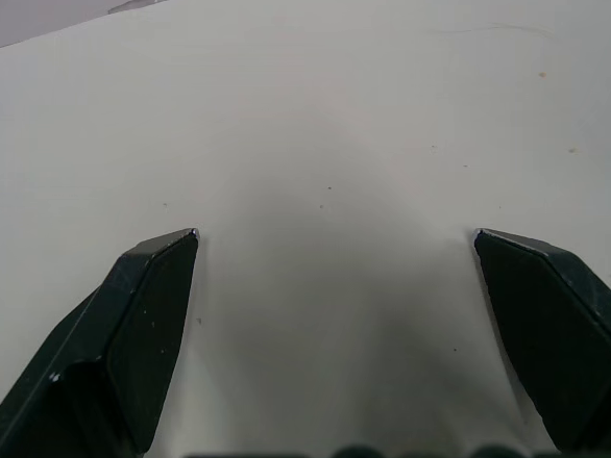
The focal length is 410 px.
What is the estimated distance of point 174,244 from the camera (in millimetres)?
86

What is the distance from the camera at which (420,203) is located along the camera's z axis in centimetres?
11.0

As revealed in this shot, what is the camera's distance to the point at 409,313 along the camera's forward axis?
0.307ft

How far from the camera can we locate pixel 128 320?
0.209 ft

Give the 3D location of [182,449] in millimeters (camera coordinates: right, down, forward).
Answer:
(-25, 45, 83)

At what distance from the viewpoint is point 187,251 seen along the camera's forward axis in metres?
0.093

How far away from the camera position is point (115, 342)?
0.198 feet

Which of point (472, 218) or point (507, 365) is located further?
point (472, 218)

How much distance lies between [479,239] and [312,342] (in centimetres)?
4.7

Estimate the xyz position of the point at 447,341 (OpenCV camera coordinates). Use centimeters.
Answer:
(3.1, 2.5, 9.0)

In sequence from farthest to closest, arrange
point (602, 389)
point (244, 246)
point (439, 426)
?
point (244, 246)
point (439, 426)
point (602, 389)

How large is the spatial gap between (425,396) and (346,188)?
5.5 centimetres

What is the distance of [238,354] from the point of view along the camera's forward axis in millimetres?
90

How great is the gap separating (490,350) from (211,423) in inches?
2.41

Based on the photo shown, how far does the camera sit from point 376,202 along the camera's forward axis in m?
0.110

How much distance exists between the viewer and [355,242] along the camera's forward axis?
10.4cm

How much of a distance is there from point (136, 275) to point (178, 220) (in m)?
0.043

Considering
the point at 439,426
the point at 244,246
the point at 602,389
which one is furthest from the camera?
the point at 244,246

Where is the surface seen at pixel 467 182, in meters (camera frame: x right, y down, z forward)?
(0.045, -0.013, 0.113)

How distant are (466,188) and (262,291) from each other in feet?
0.203

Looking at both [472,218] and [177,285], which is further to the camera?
[472,218]

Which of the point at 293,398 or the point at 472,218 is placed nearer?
the point at 293,398

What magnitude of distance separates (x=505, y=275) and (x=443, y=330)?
0.059 feet
